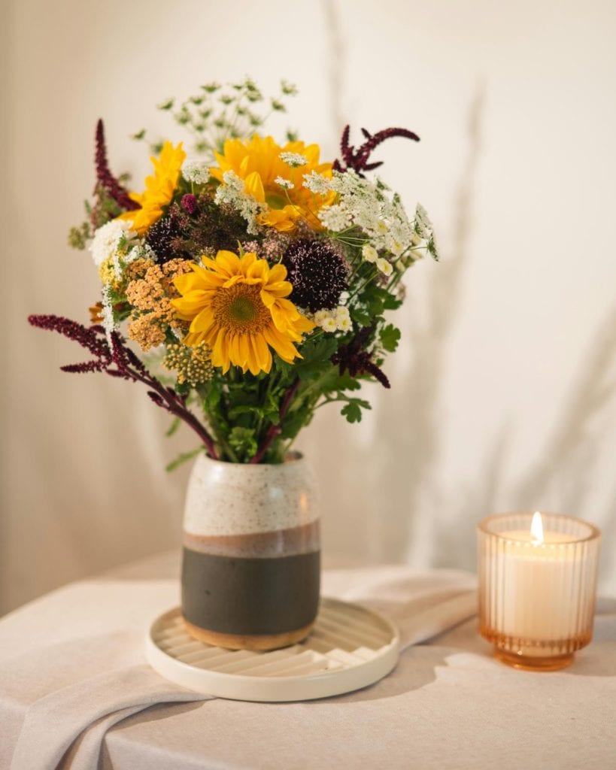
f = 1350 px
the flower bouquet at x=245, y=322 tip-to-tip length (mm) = 384
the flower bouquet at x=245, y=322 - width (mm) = 253
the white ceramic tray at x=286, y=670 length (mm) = 176
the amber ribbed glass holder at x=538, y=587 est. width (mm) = 86
